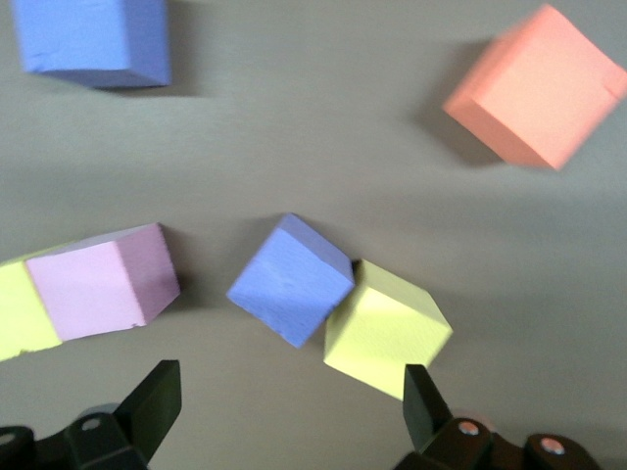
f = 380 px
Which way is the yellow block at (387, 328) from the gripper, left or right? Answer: right
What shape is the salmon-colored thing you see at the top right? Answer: Roughly a cube
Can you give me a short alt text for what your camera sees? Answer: Blue, yellow, purple and orange blocks scattered on a gray surface, with black gripper fingers at the bottom edge.
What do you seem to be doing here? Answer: I seem to be handling or sorting colored blocks on a gray surface.
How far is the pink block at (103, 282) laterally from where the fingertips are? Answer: left: 12.7 cm
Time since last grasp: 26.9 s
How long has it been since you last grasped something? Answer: 26.9 seconds
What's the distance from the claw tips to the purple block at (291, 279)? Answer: 8.3 cm
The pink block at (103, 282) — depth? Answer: 24.3 cm
